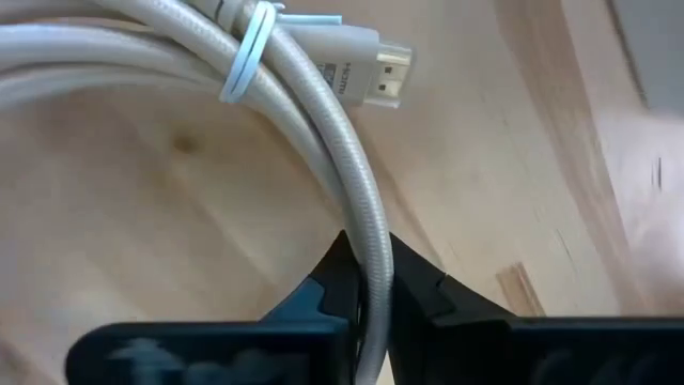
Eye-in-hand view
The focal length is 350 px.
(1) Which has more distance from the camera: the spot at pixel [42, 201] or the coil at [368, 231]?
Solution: The spot at pixel [42, 201].
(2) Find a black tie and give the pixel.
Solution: I don't see any black tie in this image.
